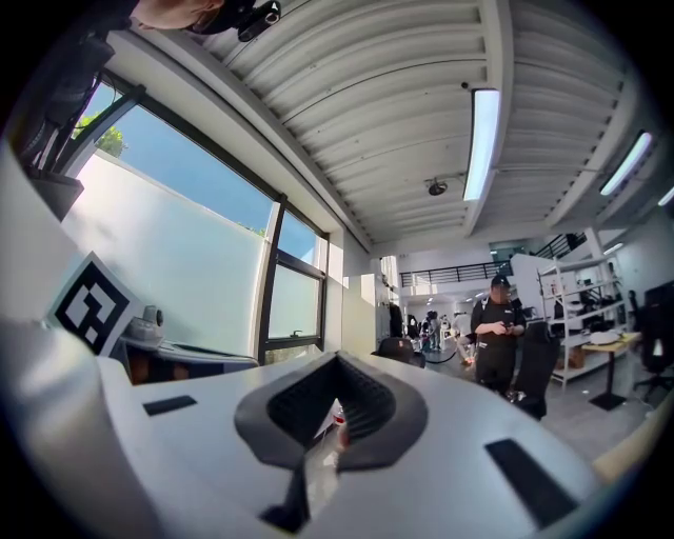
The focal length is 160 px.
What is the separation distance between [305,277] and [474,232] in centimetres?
279.9

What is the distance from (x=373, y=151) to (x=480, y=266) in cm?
565.7

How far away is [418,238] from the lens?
105.50 inches

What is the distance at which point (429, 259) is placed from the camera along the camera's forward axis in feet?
17.57

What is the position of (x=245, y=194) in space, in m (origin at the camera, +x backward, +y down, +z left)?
(-1.223, -0.699, 0.835)

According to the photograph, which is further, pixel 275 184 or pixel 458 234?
pixel 458 234

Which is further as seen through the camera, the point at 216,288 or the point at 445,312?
the point at 445,312

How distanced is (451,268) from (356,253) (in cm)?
437.5

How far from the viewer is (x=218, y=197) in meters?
1.00

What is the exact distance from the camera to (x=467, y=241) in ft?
7.32

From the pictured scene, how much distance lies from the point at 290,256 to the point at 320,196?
764 mm

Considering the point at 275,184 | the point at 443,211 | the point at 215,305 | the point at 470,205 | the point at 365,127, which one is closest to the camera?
the point at 215,305

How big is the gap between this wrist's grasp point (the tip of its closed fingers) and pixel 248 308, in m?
1.33

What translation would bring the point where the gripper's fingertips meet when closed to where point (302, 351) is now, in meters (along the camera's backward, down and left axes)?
(-1.615, 0.873, 0.416)

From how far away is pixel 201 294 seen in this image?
0.88 metres

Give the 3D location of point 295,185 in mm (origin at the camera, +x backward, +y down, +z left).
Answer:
(-1421, -849, 429)

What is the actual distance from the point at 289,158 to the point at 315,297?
1534 millimetres

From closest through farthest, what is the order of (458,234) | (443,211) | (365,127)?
1. (365,127)
2. (443,211)
3. (458,234)

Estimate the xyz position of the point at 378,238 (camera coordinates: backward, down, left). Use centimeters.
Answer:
(-289.1, -62.9, -74.2)

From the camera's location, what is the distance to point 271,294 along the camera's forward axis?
1.29m

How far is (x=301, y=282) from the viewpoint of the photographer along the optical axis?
1751mm

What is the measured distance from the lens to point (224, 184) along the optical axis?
104.1 cm

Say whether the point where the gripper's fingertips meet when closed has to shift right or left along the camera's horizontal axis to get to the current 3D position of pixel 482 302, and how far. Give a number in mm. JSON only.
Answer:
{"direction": "right", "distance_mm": 1456}

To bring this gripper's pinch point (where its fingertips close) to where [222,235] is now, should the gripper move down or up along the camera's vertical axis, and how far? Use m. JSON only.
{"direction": "up", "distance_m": 0.334}

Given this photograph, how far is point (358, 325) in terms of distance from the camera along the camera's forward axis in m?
1.71

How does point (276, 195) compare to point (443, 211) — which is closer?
point (276, 195)

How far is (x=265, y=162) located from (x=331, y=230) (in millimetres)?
1232
